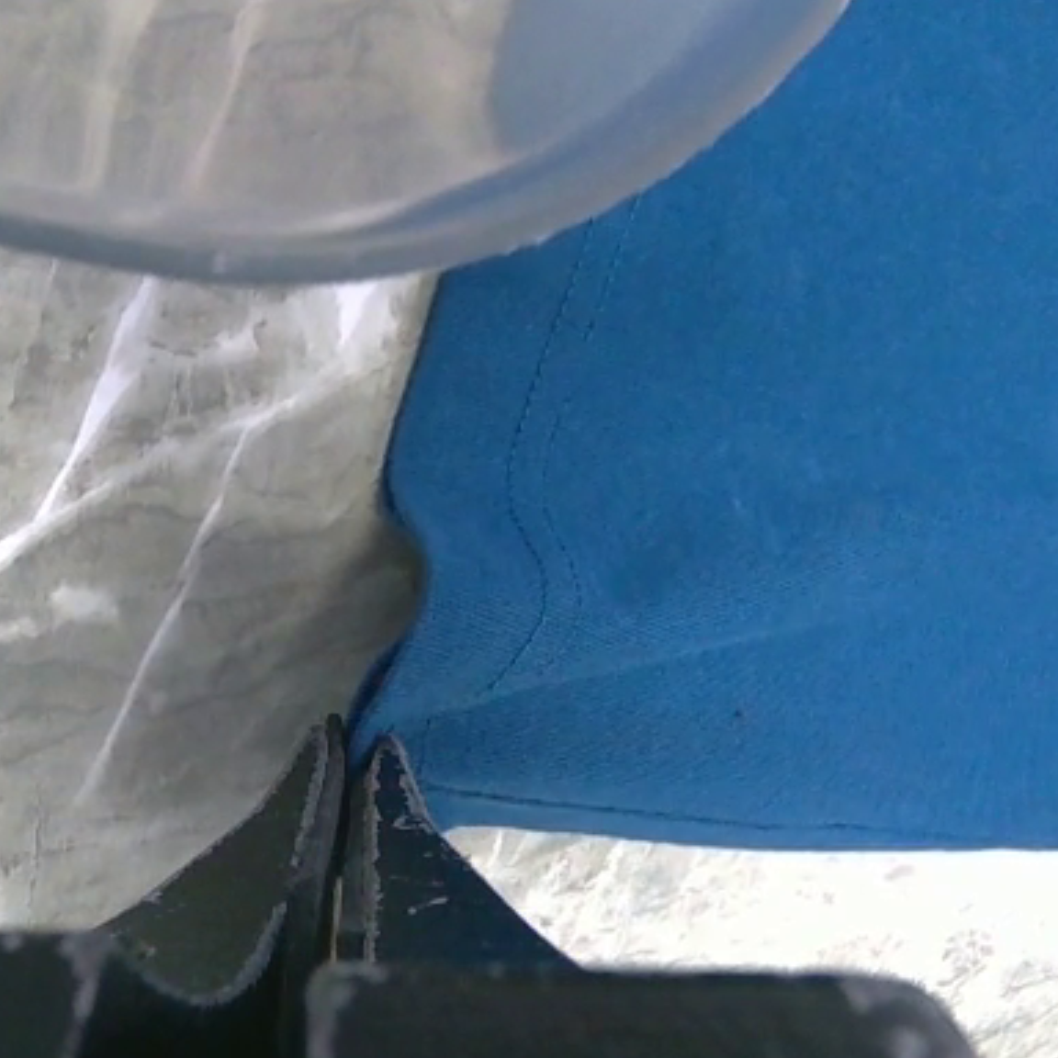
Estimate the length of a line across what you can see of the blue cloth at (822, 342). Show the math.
True size ~ 15.2 cm
Edge pixels: (822, 45), (822, 847)
Size in pixels = 847 - 45 = 802 px
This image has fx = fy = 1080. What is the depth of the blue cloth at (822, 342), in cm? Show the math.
Distance from the camera = focal length * true size / size in pixels = 1080 * 15.2 / 802 = 20.5 cm
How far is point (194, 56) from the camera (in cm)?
12.7
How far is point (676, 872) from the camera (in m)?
0.218
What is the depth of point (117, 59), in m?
0.123
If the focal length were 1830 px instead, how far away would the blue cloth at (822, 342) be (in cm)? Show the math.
Distance from the camera = focal length * true size / size in pixels = 1830 * 15.2 / 802 = 34.7 cm
